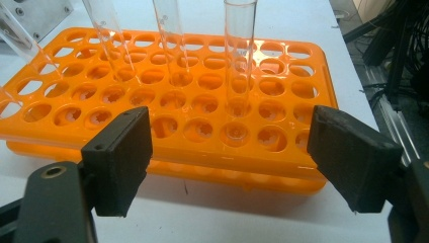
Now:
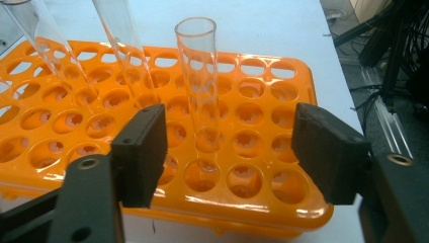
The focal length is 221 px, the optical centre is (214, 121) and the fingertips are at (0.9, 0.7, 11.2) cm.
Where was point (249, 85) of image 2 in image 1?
[269, 66]
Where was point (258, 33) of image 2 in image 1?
[270, 26]
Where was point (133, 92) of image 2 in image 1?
[169, 71]
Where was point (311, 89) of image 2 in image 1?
[325, 67]
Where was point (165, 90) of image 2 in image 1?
[196, 68]
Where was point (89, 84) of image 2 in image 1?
[130, 64]
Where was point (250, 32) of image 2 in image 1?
[263, 25]
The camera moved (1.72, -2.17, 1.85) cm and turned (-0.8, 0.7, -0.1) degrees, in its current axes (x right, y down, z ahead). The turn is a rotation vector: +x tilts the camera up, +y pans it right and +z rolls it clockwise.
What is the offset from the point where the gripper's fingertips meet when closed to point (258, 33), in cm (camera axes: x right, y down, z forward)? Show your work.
In image 1: (270, 26)
Lens distortion: small
Corrected for the turn = (270, 26) rotated by (0.8, -0.7, 0.1) degrees = (268, 23)
Shift in x = 268 - 258 = 10 px
Pixels from centre = 268 - 214 = 54 px
Depth = (focal length * move right - pixels from centre * move ahead) / shift = (221 * 1.72 - 54 * 1.85) / 10 = (380.12 - 99.9) / 10 = 280.22 / 10 = 28.0 cm
Right of the camera = (x - centre x) * depth / focal length = (258 - 214) * 28.0 / 221 = 5.6 cm
Down from the camera = (y - centre y) * depth / focal length = (33 - 121) * 28.0 / 221 = -11.1 cm
Offset = (right, down, depth) - fingertips = (5.6, -11.1, 28.0) - (0.9, 0.7, 11.2) = (4.7, -11.8, 16.8) cm
Between the fingers? no
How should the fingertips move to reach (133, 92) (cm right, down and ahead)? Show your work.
In image 1: (169, 71)
Lens distortion: small
Corrected for the turn = (169, 71) rotated by (0.8, -0.7, 0.1) degrees = (166, 68)
Shift in x = 166 - 133 = 33 px
Pixels from centre = 166 - 214 = -48 px
Depth = (focal length * move right - pixels from centre * move ahead) / shift = (221 * 1.72 - (-48) * 1.85) / 33 = (380.12 - (-88.8)) / 33 = 468.92 / 33 = 14.2 cm
Right of the camera = (x - centre x) * depth / focal length = (133 - 214) * 14.2 / 221 = -5.2 cm
Down from the camera = (y - centre y) * depth / focal length = (92 - 121) * 14.2 / 221 = -1.9 cm
Offset = (right, down, depth) - fingertips = (-5.2, -1.9, 14.2) - (0.9, 0.7, 11.2) = (-6.1, -2.6, 3.0) cm
Between the fingers? no
